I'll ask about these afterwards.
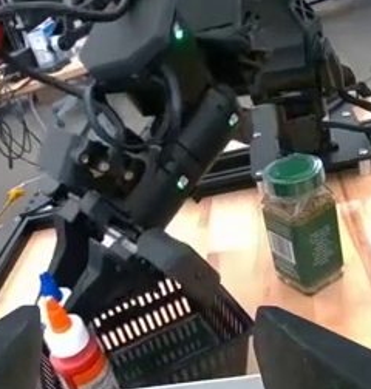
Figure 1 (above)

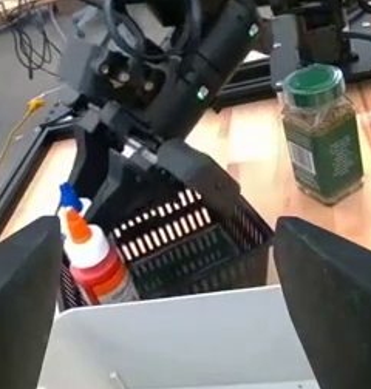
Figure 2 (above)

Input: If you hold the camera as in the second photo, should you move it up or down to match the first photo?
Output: Up.
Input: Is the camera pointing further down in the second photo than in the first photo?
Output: Yes.
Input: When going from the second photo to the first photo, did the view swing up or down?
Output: Up.
